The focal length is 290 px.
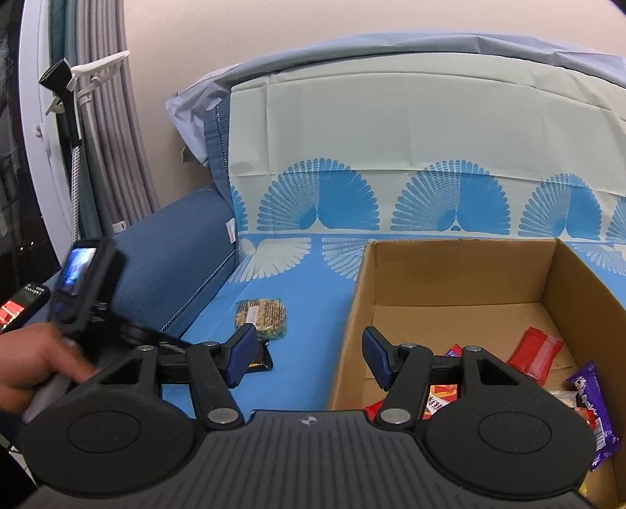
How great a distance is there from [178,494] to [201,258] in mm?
527

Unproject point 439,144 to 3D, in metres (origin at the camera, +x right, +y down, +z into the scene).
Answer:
(0.264, -0.244, 0.525)

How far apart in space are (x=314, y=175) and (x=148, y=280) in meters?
0.39

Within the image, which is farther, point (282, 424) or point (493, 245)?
point (493, 245)

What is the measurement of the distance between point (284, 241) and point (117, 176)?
63.5cm

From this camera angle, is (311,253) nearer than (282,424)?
No

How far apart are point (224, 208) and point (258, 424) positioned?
0.62 metres

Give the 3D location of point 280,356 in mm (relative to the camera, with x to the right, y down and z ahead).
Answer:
(-42, 127, 385)

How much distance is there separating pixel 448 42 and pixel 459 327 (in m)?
0.59

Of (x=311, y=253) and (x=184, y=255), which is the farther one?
(x=311, y=253)

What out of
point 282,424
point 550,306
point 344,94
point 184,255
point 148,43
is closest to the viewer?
point 282,424

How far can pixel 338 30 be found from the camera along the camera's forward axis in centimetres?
58.5

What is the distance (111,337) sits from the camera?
200 mm

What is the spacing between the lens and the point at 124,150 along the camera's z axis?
31.06 inches

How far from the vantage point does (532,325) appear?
0.30 metres

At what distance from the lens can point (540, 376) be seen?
22.5 centimetres

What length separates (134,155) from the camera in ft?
2.74

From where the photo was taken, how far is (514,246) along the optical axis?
1.029ft

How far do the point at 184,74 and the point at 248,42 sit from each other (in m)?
0.24

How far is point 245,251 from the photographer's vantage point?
675 mm

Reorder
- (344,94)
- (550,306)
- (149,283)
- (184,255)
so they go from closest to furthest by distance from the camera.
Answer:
(550,306) < (149,283) < (184,255) < (344,94)

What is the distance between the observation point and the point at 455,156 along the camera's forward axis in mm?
523

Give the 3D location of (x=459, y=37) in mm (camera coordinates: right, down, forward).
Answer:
(333, -505, 441)
